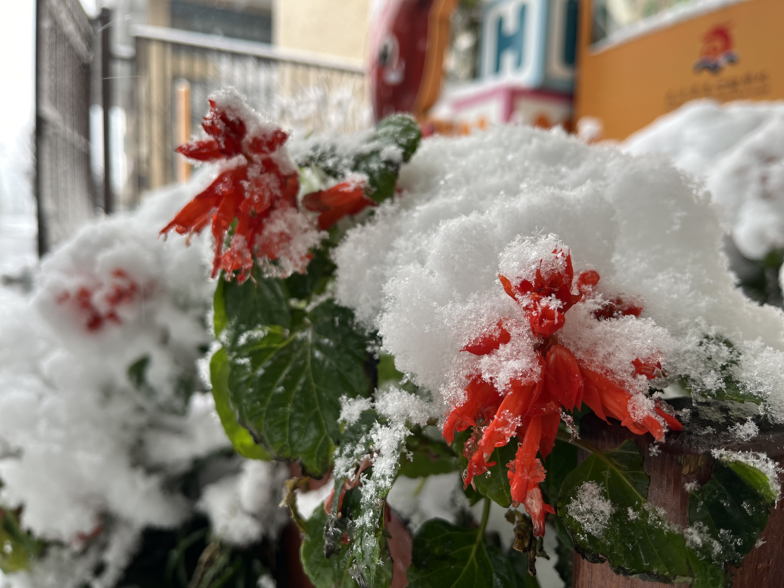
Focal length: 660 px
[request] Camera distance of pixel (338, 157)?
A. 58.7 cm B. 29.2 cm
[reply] B
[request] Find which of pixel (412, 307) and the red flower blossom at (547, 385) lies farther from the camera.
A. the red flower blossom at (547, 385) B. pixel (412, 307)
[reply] B
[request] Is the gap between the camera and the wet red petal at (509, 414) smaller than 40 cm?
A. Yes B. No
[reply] A
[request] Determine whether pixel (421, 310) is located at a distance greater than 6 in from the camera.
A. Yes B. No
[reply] A
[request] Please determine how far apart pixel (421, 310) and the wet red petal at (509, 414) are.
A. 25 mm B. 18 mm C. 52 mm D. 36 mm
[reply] C
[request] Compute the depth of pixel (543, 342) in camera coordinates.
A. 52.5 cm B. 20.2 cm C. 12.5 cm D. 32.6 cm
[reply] B
